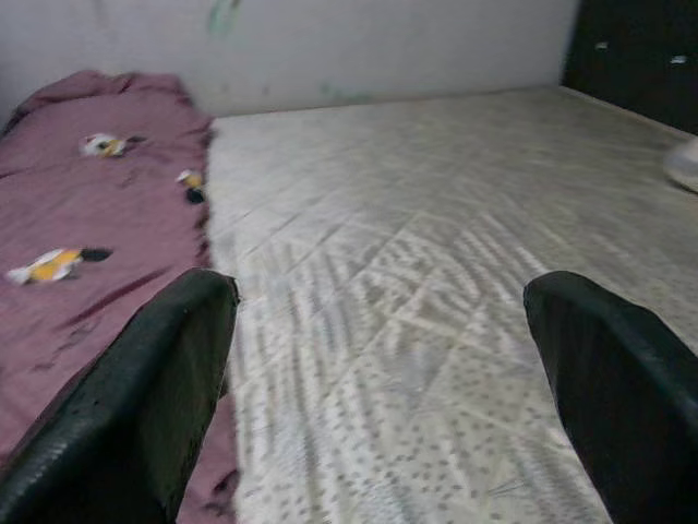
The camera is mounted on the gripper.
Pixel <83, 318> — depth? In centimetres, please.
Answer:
The depth is 58.2 centimetres.
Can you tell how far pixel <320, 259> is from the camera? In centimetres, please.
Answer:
Somewhere near 71.8 centimetres.
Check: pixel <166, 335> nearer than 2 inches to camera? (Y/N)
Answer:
N
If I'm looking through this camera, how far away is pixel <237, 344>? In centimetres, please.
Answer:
I'd estimate 56.8 centimetres.
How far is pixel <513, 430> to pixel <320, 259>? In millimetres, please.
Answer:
Roughly 381 millimetres in a straight line.
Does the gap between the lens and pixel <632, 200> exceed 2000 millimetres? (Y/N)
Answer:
N
